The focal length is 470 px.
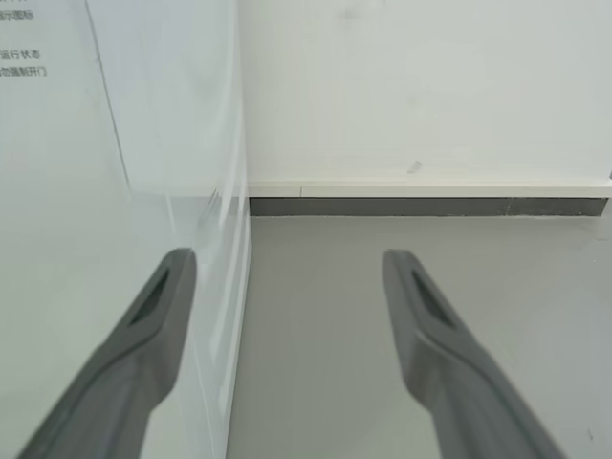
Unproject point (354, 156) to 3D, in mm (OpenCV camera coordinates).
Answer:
(85, -133, 866)

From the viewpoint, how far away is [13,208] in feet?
0.707

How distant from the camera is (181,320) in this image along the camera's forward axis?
0.095 metres

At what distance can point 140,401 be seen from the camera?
0.248ft

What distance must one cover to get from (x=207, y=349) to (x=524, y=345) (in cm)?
49.8

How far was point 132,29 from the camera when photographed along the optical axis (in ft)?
0.704

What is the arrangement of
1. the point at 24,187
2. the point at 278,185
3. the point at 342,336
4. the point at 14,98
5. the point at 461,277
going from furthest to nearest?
the point at 278,185 > the point at 461,277 > the point at 342,336 > the point at 24,187 > the point at 14,98

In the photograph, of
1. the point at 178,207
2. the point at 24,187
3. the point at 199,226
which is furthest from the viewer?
the point at 199,226

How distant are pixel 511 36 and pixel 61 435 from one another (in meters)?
0.841

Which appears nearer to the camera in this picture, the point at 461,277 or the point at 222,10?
the point at 222,10

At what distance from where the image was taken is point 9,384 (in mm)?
297

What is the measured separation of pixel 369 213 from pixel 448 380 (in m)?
0.868

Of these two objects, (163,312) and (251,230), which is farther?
(251,230)

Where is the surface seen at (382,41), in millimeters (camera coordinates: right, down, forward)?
(119, -296, 754)

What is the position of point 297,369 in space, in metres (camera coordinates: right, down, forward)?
(-0.012, 0.193, 0.650)

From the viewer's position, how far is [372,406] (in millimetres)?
603

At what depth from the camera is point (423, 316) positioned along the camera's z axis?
91mm

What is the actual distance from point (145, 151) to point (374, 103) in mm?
635

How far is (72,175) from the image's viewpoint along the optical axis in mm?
206

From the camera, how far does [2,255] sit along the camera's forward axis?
0.759ft

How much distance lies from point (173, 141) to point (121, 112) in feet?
0.275

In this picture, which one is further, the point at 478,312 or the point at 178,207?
the point at 478,312

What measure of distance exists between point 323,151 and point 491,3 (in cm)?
34.6
